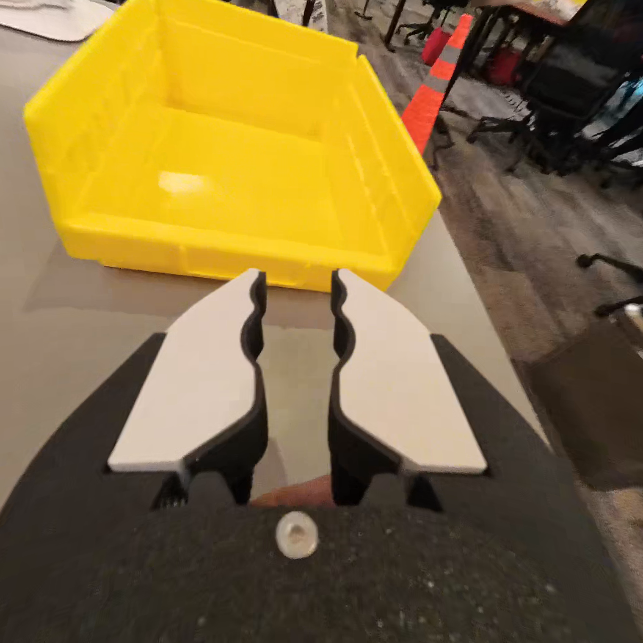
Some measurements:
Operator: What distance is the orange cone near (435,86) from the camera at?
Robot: Approximately 1.590 m
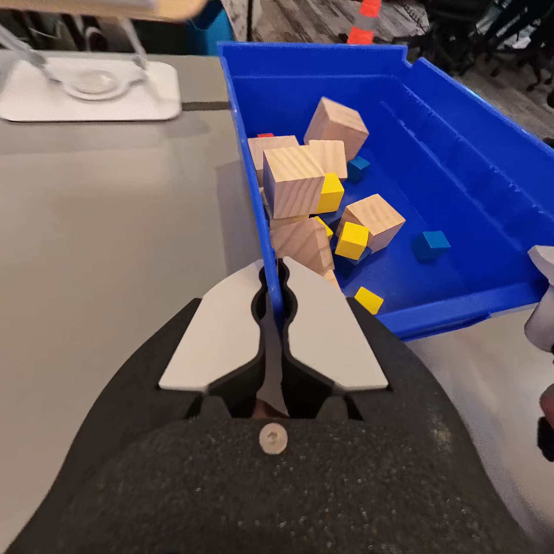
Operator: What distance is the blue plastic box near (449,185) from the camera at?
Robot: Approximately 0.231 m
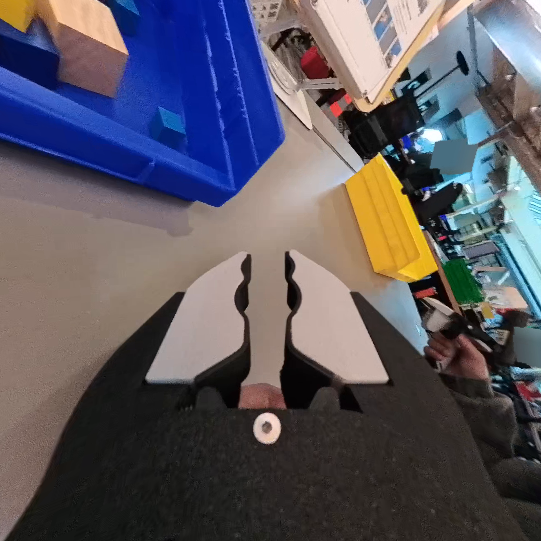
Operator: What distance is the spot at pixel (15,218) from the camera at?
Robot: Approximately 0.120 m
